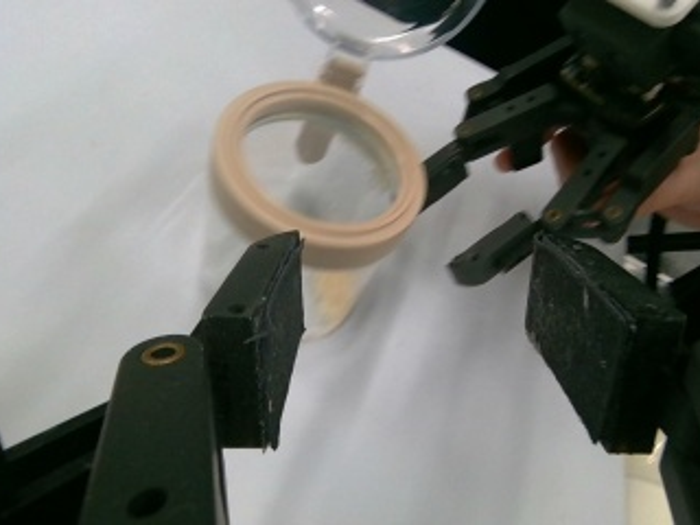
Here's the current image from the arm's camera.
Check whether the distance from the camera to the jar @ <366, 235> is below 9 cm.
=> no
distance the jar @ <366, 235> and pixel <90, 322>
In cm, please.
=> Just about 13.2 cm.
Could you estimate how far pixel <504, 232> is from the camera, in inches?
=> Estimated at 7.7 in.
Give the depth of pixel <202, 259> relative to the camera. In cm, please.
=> I'd estimate 24.0 cm.
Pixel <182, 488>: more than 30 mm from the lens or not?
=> yes
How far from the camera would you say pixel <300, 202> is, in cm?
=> About 27.8 cm from the camera.
